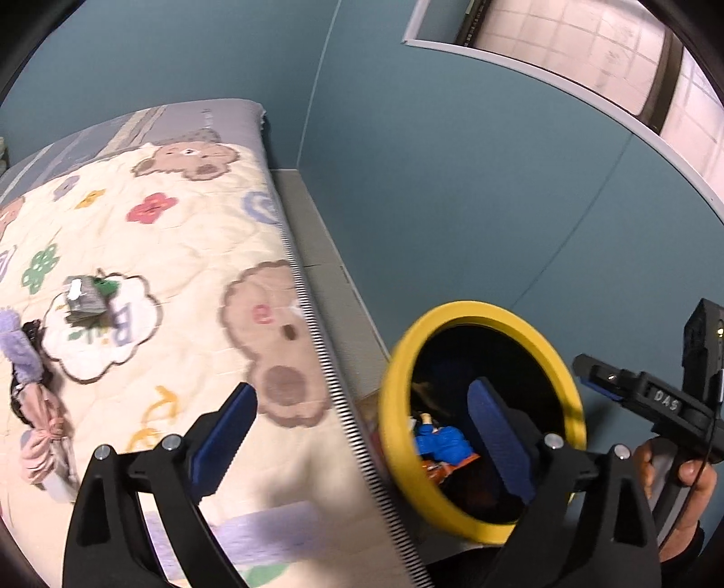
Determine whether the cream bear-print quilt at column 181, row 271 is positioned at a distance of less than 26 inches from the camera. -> yes
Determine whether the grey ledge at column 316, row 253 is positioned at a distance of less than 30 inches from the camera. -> no
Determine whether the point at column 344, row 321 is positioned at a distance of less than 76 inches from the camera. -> yes
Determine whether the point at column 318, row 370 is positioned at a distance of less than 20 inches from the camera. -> yes
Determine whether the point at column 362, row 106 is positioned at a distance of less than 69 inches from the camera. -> yes
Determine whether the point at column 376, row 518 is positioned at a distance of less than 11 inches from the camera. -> yes
